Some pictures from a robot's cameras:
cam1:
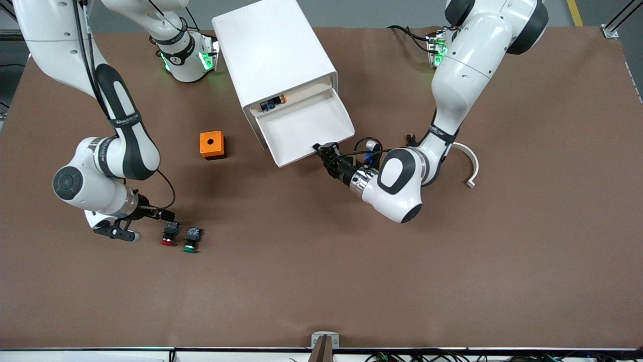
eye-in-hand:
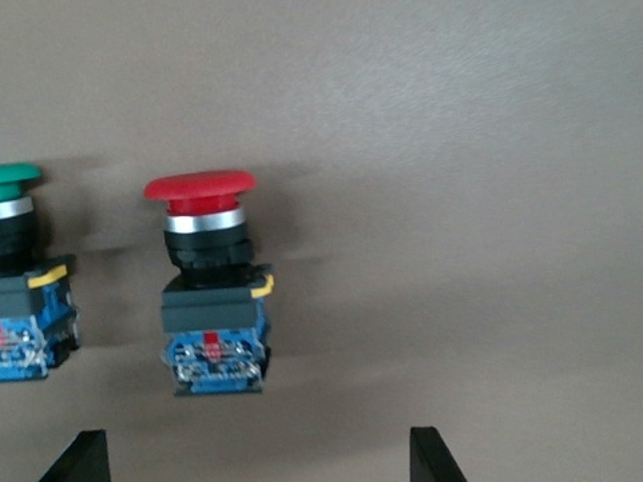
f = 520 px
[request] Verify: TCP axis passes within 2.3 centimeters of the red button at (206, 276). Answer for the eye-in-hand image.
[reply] no
